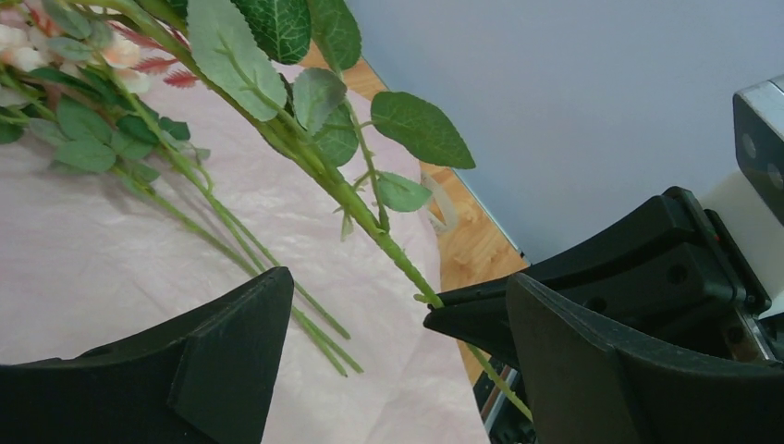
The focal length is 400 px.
Which side, left or right, should the arm veer to deliberately nudge the bouquet @ <77, 69>?
[1] right [2] left
Answer: 2
If you stuck a marker halfway between the bouquet @ <77, 69> and the tall green rose stem @ <275, 129>, which side of the marker would the tall green rose stem @ <275, 129> be on, left or right?
[1] right [2] left
Answer: 1
Splitting the photo into two halves along a vertical line through the gripper, is the tall green rose stem @ <275, 129> missing from the left or right part?
[1] right [2] left
Answer: 1
If a second camera were placed far out along the first camera's view direction, facing back at it, which object would it see as more distant, the tall green rose stem @ <275, 129> or the bouquet @ <77, 69>?
[1] the tall green rose stem [2] the bouquet
Answer: 1
If the camera fired its flash, would the tall green rose stem @ <275, 129> catch more of that light than the bouquet @ <77, 69>?
[1] no [2] yes
Answer: 2
